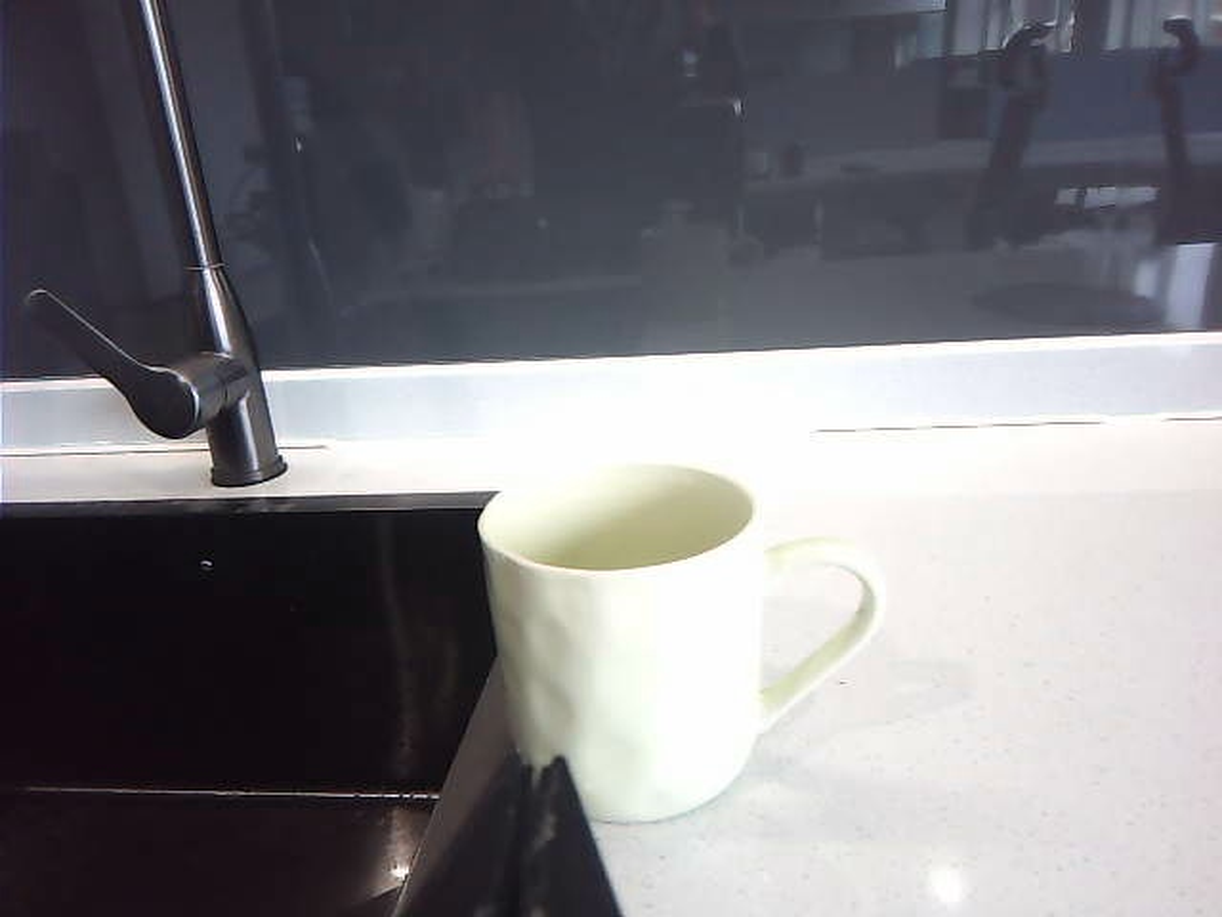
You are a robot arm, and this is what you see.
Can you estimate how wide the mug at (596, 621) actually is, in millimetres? around 118 millimetres
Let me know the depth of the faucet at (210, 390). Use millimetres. around 521 millimetres
